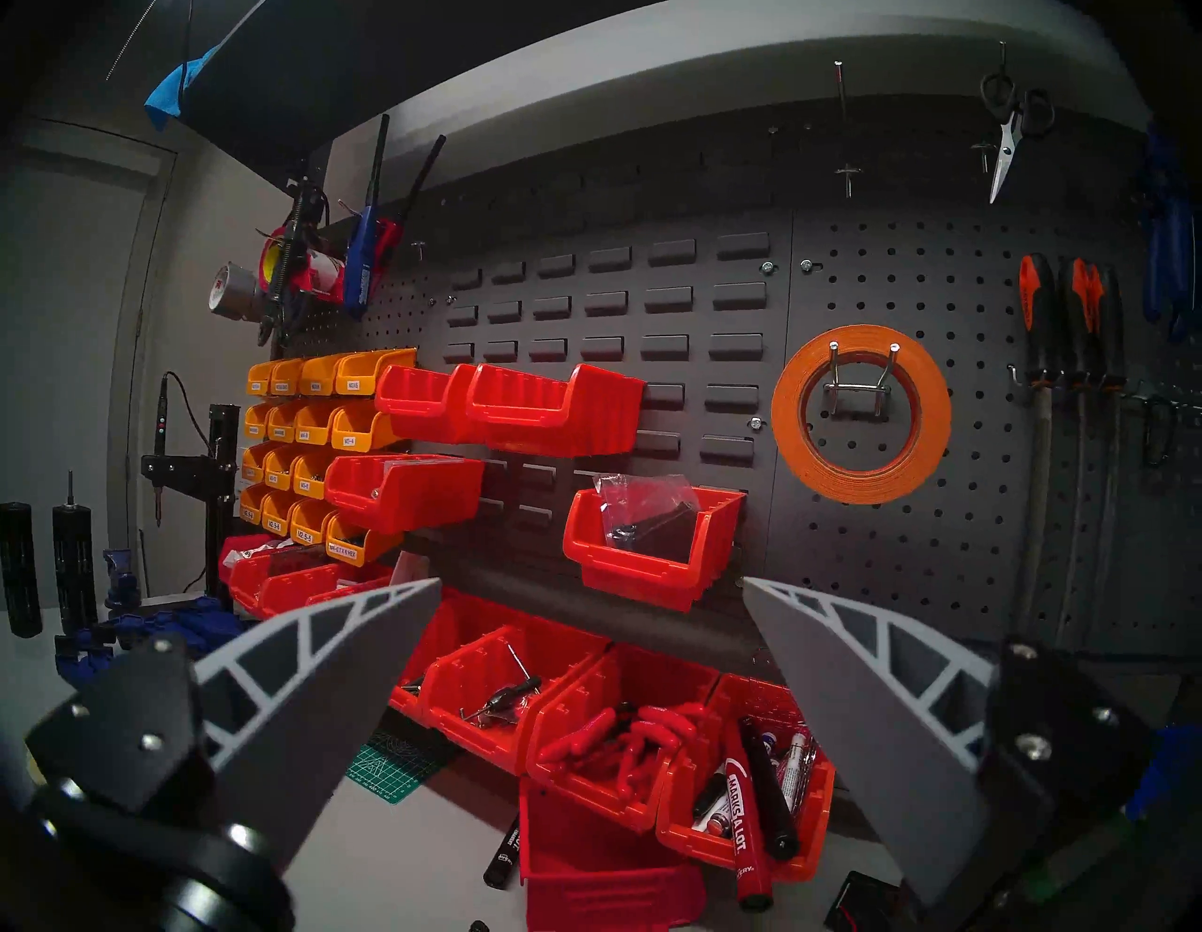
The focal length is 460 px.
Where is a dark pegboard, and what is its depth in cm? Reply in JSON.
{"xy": [963, 534], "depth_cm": 34.2}
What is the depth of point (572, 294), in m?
0.527
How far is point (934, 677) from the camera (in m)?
0.062
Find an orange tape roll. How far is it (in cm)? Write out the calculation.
Pixel: (862, 479)
Endpoints: (771, 414), (951, 414)
Size in pixels = 951 − 771 = 180 px
Real size ≈ 11.3 cm
Depth = focal length × real size / size in pixels = 460 × 11.3 / 180 = 28.9 cm
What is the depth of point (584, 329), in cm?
51.9
